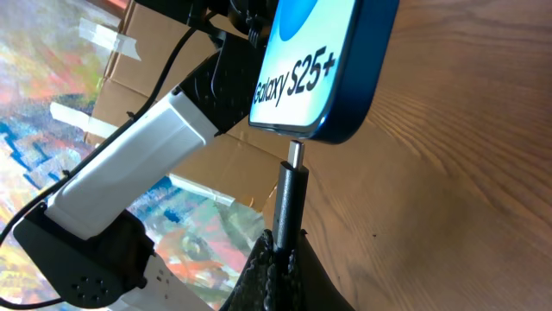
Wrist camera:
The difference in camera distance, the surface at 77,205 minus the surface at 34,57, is -0.517 meters.
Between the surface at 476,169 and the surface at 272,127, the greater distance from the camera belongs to the surface at 476,169.
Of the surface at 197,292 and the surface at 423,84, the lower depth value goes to the surface at 423,84.
